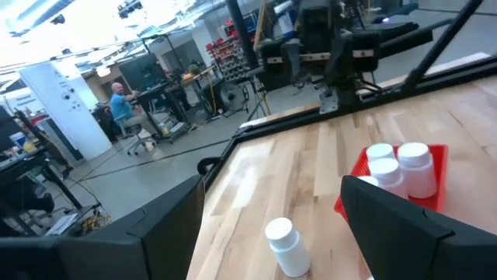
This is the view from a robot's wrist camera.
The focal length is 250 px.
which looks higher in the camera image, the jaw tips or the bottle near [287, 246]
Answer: The jaw tips.
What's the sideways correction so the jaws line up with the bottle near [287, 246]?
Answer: Right by 3.4 cm.
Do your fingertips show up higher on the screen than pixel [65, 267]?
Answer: Yes.
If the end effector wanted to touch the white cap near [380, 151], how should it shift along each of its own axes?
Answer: Right by 17.9 cm, down by 8.1 cm, forward by 24.4 cm.
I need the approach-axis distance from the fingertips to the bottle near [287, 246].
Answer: 14.7 cm.
